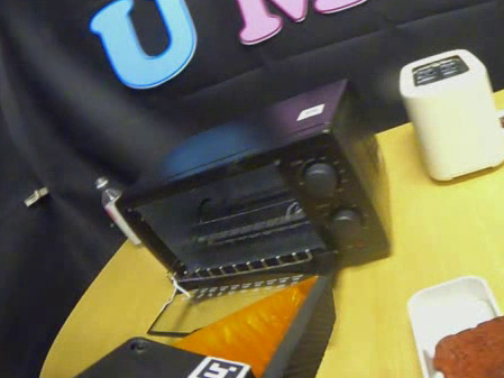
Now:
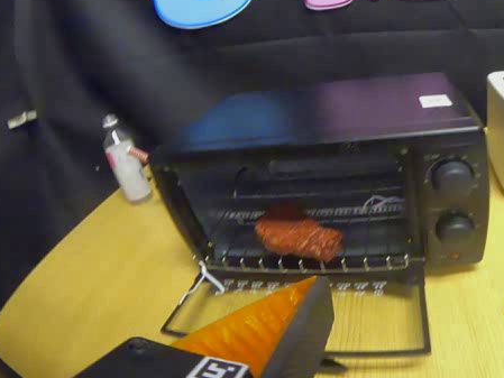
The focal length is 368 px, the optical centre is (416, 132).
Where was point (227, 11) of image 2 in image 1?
[178, 64]
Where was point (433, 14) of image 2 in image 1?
[359, 20]
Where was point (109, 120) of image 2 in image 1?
[100, 182]
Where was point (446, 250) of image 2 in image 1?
[348, 241]
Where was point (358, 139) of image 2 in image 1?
[242, 161]
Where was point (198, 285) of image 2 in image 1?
[176, 296]
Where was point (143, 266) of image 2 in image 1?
[149, 293]
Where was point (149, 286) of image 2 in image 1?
[154, 308]
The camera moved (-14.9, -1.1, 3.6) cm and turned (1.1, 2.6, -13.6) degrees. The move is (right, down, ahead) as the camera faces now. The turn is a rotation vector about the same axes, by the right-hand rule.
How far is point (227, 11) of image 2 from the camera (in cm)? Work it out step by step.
In image 1: (178, 64)
Lens distortion: too large to triangulate
Depth by eye: about 74.1 cm
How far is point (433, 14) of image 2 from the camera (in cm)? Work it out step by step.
In image 1: (359, 20)
Lens distortion: too large to triangulate
Depth by eye: about 84.5 cm
